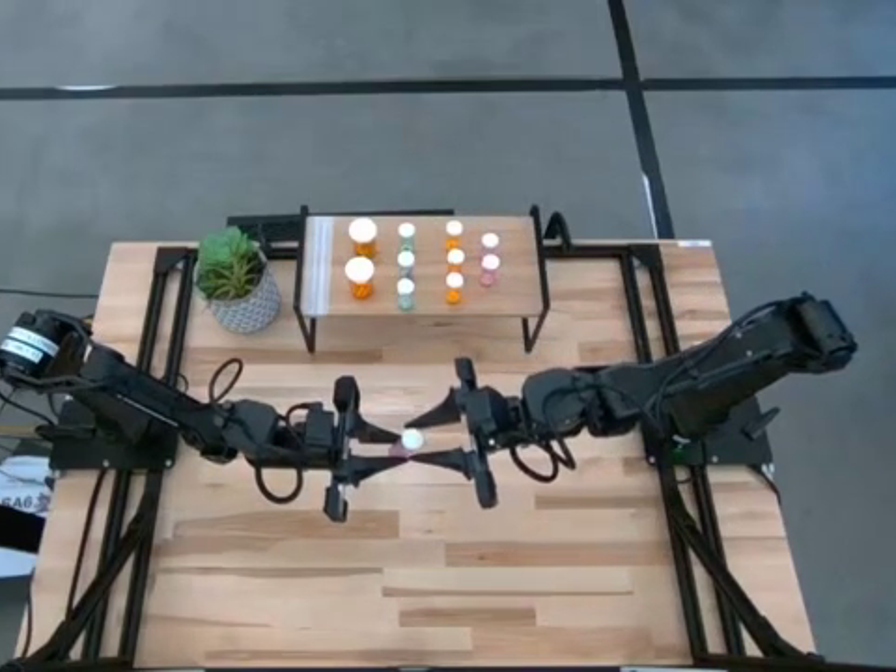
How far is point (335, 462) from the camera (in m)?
0.75
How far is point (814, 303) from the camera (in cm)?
68.3
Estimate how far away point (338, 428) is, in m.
0.79
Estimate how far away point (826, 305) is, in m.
0.68
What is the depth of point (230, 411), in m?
0.71
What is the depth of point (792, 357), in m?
0.66
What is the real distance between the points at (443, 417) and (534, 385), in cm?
15.7
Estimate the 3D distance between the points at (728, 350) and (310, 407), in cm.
48.5
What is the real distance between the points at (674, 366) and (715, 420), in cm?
26.8
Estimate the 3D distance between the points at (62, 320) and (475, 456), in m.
0.51
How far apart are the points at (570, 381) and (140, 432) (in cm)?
65.0
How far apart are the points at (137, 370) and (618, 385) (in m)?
0.57
